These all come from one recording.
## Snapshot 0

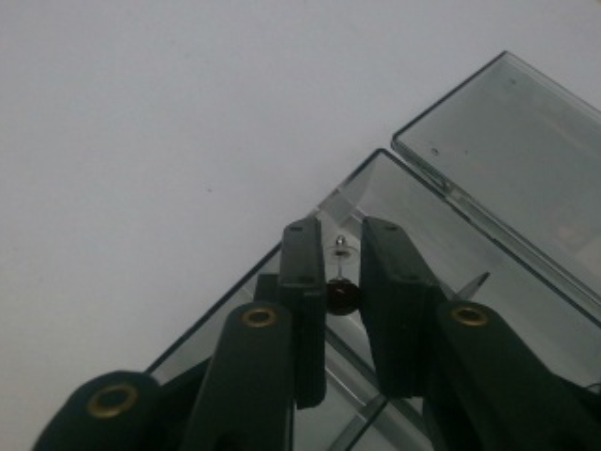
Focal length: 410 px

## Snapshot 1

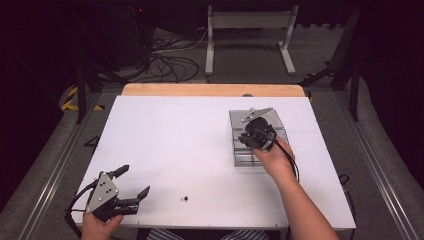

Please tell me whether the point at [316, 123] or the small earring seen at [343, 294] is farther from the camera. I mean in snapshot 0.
The point at [316, 123].

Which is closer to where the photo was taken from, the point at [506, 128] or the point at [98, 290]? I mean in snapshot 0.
The point at [98, 290].

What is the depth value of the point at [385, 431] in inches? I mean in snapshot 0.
6.0 inches.

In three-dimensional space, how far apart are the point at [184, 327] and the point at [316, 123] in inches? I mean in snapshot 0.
4.5 inches.

